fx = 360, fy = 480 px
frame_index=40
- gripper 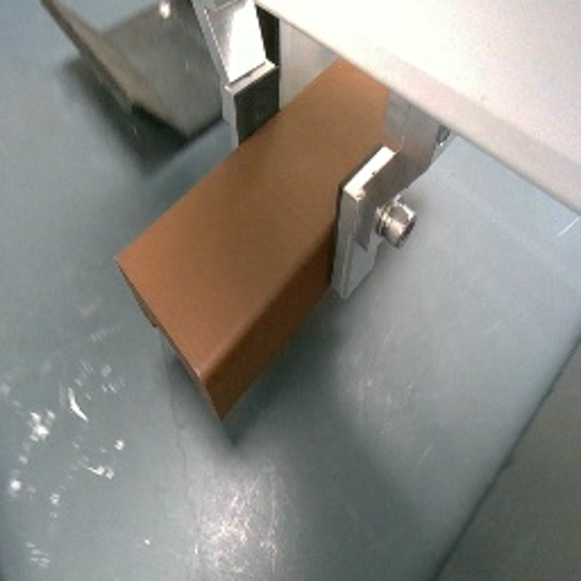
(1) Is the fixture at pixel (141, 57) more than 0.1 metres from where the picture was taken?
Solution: yes
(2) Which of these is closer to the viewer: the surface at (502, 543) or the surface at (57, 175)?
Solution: the surface at (502, 543)
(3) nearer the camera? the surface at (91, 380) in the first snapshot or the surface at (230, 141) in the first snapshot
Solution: the surface at (91, 380) in the first snapshot
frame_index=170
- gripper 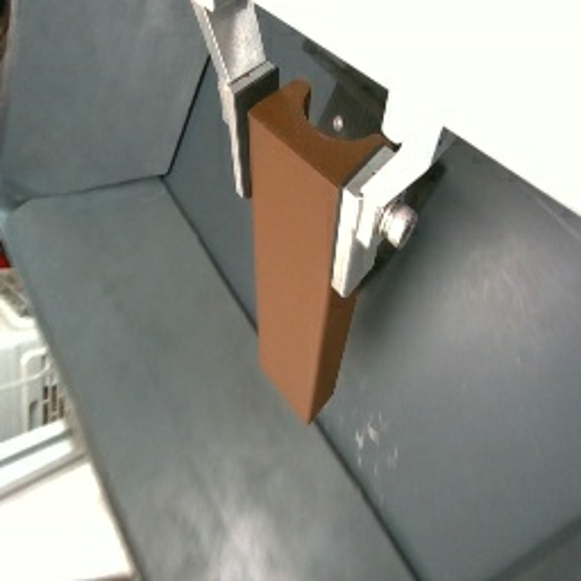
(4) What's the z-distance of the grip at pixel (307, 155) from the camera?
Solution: 0.121 metres
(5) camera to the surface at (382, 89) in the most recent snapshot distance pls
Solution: 0.319 metres
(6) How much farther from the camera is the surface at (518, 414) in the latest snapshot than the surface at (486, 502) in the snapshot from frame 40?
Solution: 0.150 metres
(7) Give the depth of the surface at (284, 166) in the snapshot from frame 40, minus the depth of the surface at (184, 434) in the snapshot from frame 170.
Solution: -0.254 metres
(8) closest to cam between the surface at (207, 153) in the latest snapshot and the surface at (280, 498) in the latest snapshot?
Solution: the surface at (280, 498) in the latest snapshot
